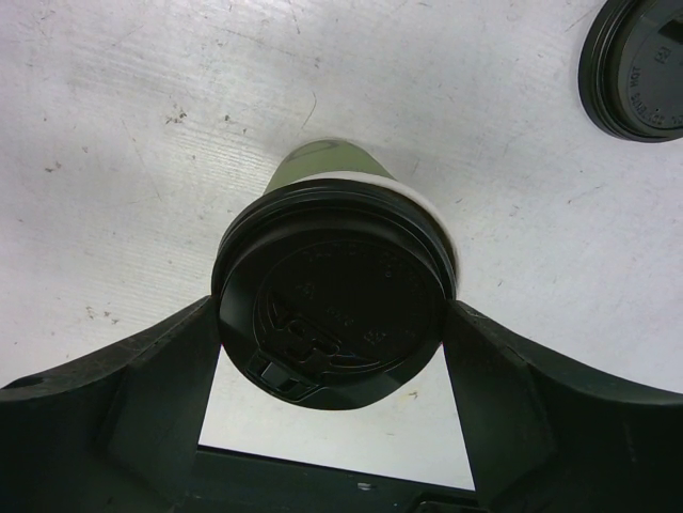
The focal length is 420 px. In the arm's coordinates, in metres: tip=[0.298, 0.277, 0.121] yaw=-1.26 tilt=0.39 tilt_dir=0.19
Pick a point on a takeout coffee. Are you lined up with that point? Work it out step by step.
Takeout coffee: at (334, 310)
Where the gripper would land: (331, 308)
Offset right in the image ~ 0.001 m
Offset up in the image ~ 0.005 m
Image right, in the arm's axes = (cos(yaw), sin(yaw)) = (cos(-1.26), sin(-1.26)) = (0.306, -0.952)
Image up, in the arm's axes = (-sin(yaw), cos(yaw)) = (0.952, 0.306)
Move = offset right * image right + offset up * image up = 0.001 * (0.306, -0.952) + 0.005 * (0.952, 0.306) = (0.005, 0.001) m
Target = tip + move = (0.298, 0.277) + (0.005, 0.001) = (0.303, 0.278) m
Length of the move = sqrt(0.005**2 + 0.001**2) = 0.005 m
Lined up (within 0.02 m)? 0.005 < 0.02, so yes
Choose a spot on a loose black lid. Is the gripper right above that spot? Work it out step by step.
Loose black lid: at (635, 68)
Where the gripper would land: (331, 308)
Offset right in the image ~ 0.154 m
Offset up in the image ~ 0.072 m
Image right, in the arm's axes = (cos(yaw), sin(yaw)) = (cos(-1.26), sin(-1.26)) = (0.306, -0.952)
Image up, in the arm's axes = (-sin(yaw), cos(yaw)) = (0.952, 0.306)
Move = offset right * image right + offset up * image up = 0.154 * (0.306, -0.952) + 0.072 * (0.952, 0.306) = (0.116, -0.125) m
Target = tip + move = (0.298, 0.277) + (0.116, -0.125) = (0.414, 0.152) m
Length of the move = sqrt(0.116**2 + (-0.125)**2) = 0.171 m
Lined up (within 0.02 m)? 0.171 >= 0.02, so no
